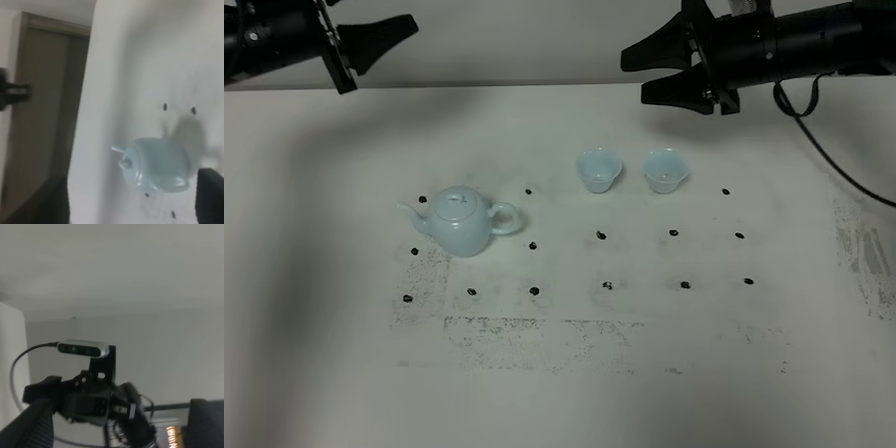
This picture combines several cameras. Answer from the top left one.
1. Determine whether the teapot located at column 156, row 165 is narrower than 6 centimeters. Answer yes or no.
No
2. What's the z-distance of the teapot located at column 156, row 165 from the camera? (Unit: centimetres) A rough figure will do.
34 centimeters
